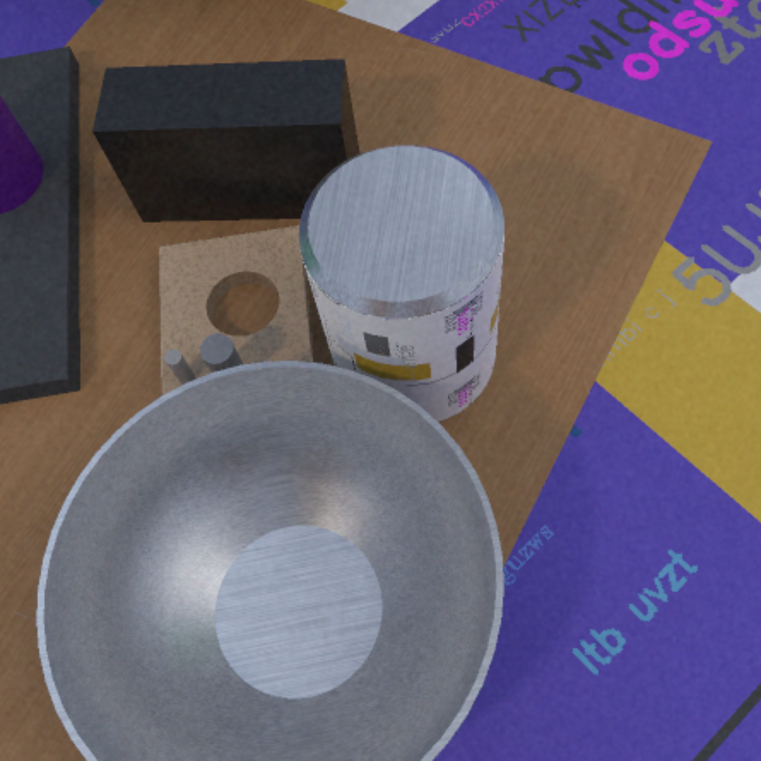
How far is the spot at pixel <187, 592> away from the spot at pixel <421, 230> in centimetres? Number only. 17.8
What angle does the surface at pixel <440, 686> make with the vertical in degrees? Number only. 39
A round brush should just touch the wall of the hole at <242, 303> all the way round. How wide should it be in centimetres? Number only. 3.5
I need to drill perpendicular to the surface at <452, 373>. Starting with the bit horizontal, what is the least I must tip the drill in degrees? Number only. 0
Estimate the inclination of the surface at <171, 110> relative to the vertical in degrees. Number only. 90
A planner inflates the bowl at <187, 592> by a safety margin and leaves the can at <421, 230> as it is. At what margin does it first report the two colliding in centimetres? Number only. 0.7
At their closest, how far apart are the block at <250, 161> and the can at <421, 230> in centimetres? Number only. 4.5
